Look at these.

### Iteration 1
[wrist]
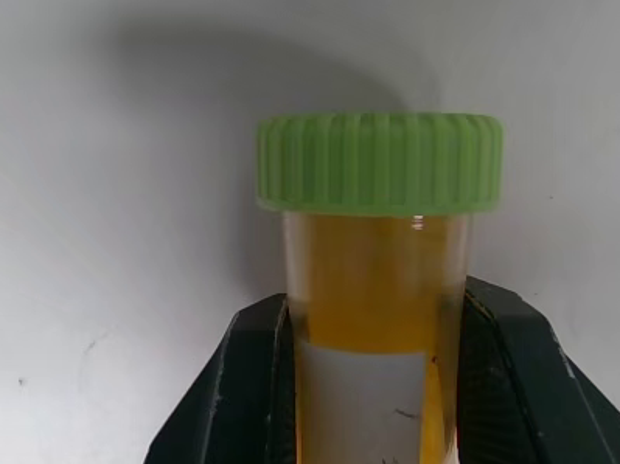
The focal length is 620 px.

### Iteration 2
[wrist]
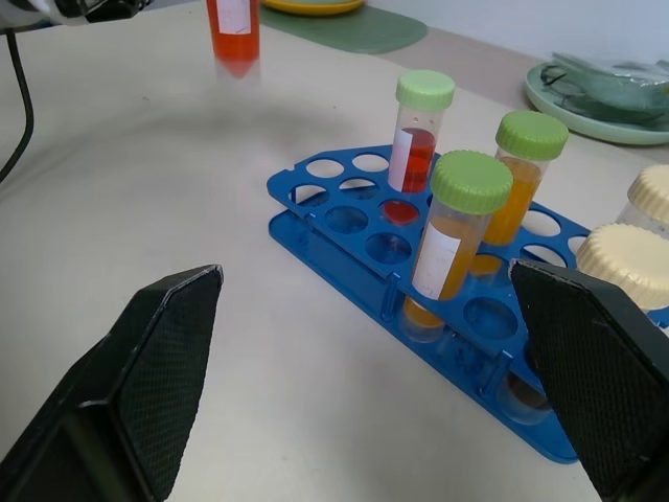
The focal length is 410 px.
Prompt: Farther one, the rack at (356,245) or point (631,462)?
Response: The rack at (356,245).

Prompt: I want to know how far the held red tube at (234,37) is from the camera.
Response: 0.239 m.

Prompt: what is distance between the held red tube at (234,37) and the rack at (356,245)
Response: 0.142 m.

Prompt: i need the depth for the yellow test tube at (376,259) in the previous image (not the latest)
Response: 0.077 m.

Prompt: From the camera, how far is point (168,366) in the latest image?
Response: 0.070 m.

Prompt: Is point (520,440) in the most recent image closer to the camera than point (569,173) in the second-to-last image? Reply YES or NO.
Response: NO.

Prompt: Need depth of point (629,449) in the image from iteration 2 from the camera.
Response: 0.062 m.

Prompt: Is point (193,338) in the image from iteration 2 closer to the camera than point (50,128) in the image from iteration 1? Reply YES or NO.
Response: YES.

